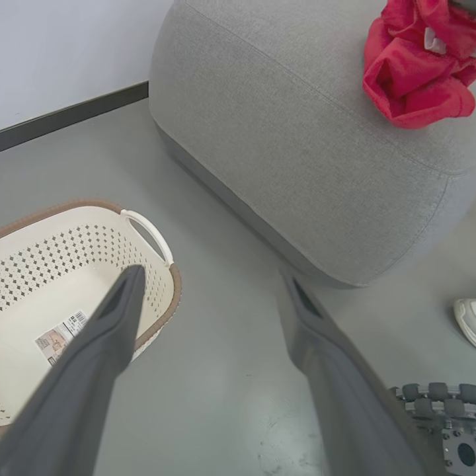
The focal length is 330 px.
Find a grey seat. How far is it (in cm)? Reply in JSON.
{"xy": [352, 189], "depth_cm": 41.8}
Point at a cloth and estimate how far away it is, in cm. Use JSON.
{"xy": [417, 80], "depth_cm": 34.3}
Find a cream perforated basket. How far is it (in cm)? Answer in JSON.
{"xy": [35, 273], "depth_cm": 50.7}
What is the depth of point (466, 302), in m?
0.620
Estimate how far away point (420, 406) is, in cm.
39.0
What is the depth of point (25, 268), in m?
0.487
